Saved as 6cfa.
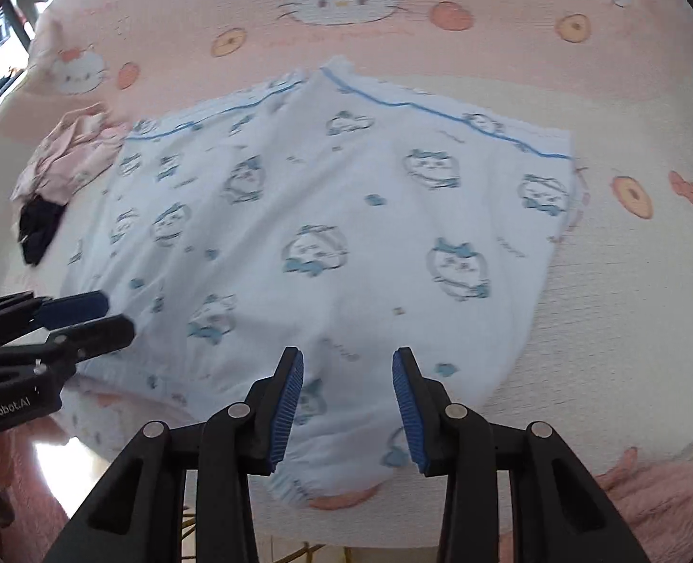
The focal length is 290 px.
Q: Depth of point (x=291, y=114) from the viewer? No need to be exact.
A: I'd say 244 millimeters.
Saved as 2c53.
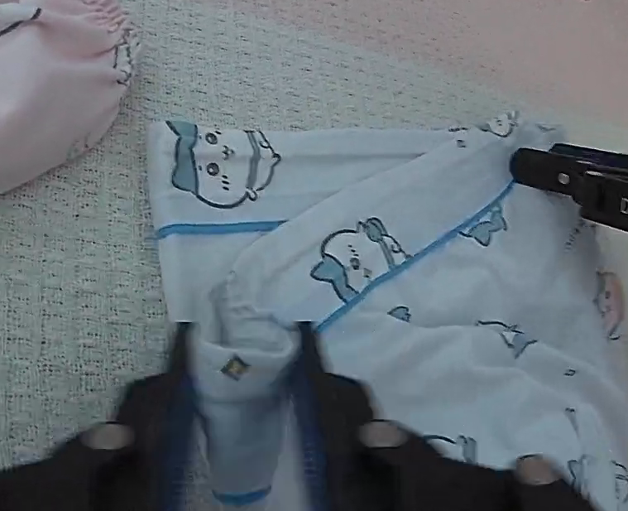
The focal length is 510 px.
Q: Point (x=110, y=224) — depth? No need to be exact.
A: It's about 133 millimeters away.
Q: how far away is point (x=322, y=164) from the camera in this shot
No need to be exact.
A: Estimated at 177 millimeters.
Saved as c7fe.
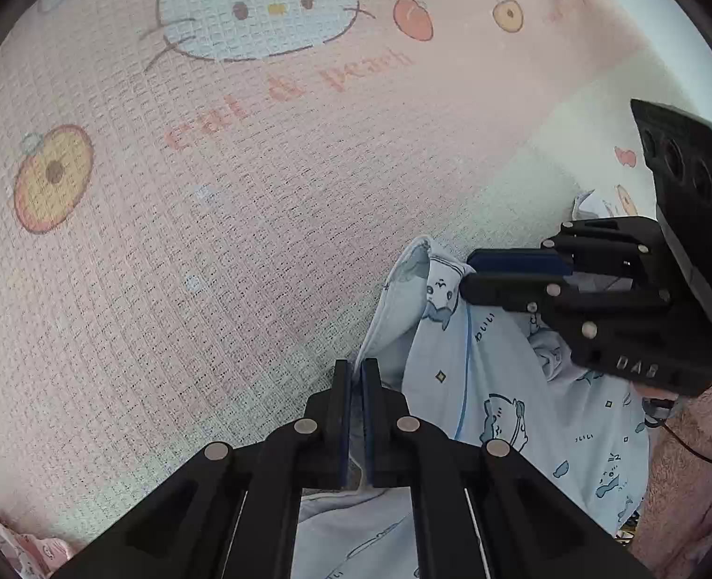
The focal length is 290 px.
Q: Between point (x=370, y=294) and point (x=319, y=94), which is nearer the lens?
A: That would be point (x=370, y=294).
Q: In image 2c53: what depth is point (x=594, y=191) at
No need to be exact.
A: Roughly 190 millimeters from the viewpoint.
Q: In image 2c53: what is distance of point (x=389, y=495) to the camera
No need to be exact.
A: Its depth is about 71 millimeters.
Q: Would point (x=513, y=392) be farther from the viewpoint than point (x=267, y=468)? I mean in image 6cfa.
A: Yes
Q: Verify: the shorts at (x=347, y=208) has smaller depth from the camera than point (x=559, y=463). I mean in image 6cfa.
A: No
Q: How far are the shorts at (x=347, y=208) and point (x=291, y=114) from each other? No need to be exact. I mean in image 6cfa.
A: It's about 128 millimeters.
